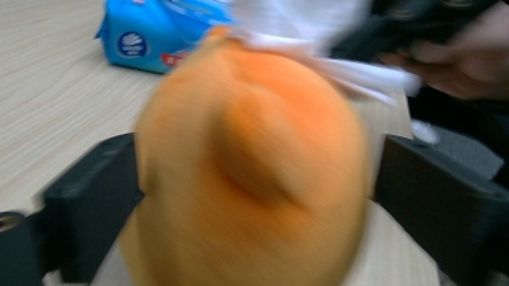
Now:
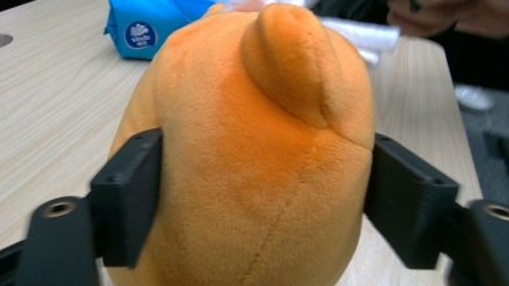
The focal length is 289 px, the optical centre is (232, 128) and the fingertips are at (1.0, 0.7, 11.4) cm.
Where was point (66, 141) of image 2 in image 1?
[50, 143]
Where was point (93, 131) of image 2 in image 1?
[78, 136]
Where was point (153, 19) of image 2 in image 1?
[147, 31]
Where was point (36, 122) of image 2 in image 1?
[17, 121]
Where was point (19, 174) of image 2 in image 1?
out of view
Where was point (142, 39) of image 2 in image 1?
[134, 48]
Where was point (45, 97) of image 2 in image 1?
[27, 95]
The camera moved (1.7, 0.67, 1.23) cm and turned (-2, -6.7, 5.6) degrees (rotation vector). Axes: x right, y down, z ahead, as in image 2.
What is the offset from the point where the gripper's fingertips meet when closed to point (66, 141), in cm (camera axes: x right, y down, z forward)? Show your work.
Same point in image 1: (50, 143)
Lens distortion: small
With the camera's turn undone = (50, 143) rotated by (2, 6.7, -5.6) degrees = (96, 147)
Shift in x = 96 - 66 = 30 px
Pixels from centre = 96 - 232 = -136 px
Depth = (focal length * move right - pixels from centre * move ahead) / shift = (289 * 1.7 - (-136) * 1.23) / 30 = (491.3 - (-167.28)) / 30 = 658.58 / 30 = 22.0 cm
Right of the camera = (x - centre x) * depth / focal length = (66 - 232) * 22.0 / 289 = -12.6 cm
Down from the camera = (y - centre y) * depth / focal length = (141 - 128) * 22.0 / 289 = 1.0 cm
From the fingertips = (right, down, depth) - fingertips = (-12.6, 1.0, 22.0) - (1.0, 0.7, 11.4) = (-13.6, 0.3, 10.6) cm
Between the fingers? no
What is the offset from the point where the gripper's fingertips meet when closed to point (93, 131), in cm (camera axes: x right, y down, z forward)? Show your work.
Same point in image 1: (78, 136)
Lens distortion: small
With the camera's turn undone = (78, 136) rotated by (2, 6.7, -5.6) degrees = (120, 138)
Shift in x = 120 - 93 = 27 px
Pixels from centre = 120 - 232 = -112 px
Depth = (focal length * move right - pixels from centre * move ahead) / shift = (289 * 1.7 - (-112) * 1.23) / 27 = (491.3 - (-137.76)) / 27 = 629.06 / 27 = 23.3 cm
Right of the camera = (x - centre x) * depth / focal length = (93 - 232) * 23.3 / 289 = -11.2 cm
Down from the camera = (y - centre y) * depth / focal length = (131 - 128) * 23.3 / 289 = 0.2 cm
From the fingertips = (right, down, depth) - fingertips = (-11.2, 0.2, 23.3) - (1.0, 0.7, 11.4) = (-12.2, -0.5, 11.9) cm
Between the fingers? no
